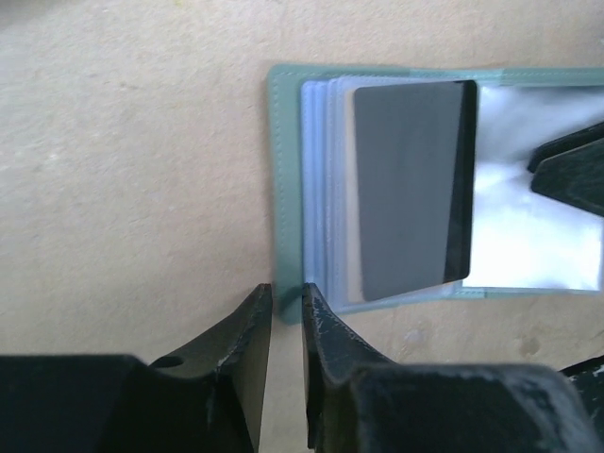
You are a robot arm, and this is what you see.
> i need the depth for the surface at (98, 75)
No need to be exact.
0.12 metres.
> checking depth order, the surface at (163, 206) or the surface at (533, 243) nearer the camera?
The surface at (163, 206).
> How far does the camera sit from the surface at (306, 250)? No need to be exact.
0.15 metres.
> Who is nearer to the camera, the surface at (338, 73) or the surface at (125, 18)?
The surface at (125, 18).
